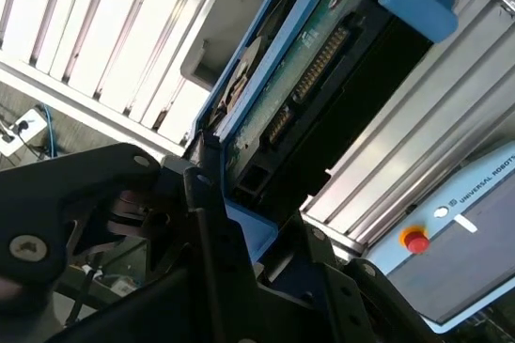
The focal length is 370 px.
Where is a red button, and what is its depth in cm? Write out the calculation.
Position in the image: (417, 243)
Opposite edges: (408, 233), (424, 251)
Apparent size = √((424 - 408)² + (251 - 233)²) = 24 px
Real size ≈ 3.2 cm
Depth = focal length × real size / apparent size = 370 × 3.2 / 24 = 49.3 cm
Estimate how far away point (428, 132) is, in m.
0.468
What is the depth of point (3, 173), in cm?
8.0
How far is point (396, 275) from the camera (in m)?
0.557
